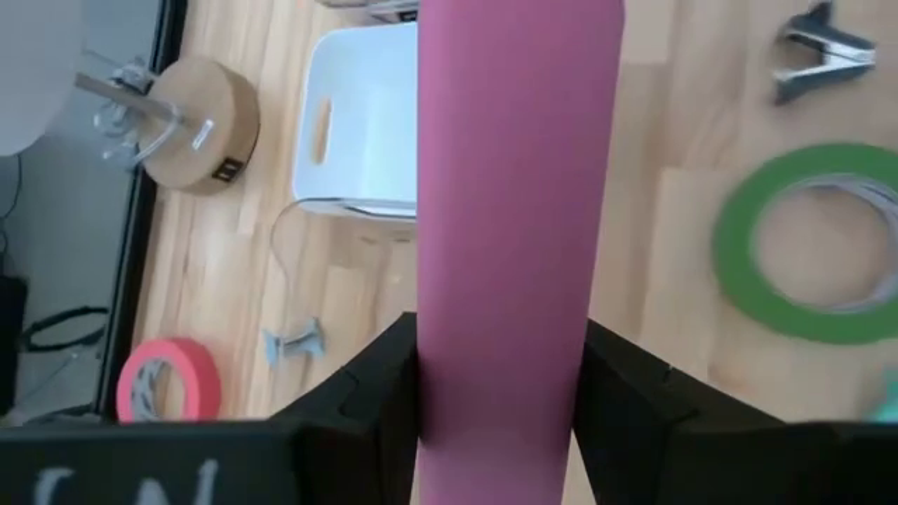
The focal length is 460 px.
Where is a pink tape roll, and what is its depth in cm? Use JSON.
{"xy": [519, 61], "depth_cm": 6.6}
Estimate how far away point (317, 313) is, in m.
0.425
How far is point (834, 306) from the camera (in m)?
0.285
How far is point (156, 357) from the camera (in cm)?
46.3
